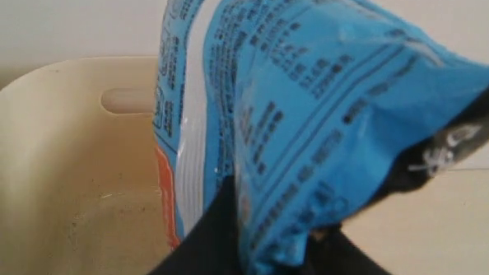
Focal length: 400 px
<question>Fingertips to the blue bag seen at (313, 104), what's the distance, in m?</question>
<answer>0.058 m</answer>
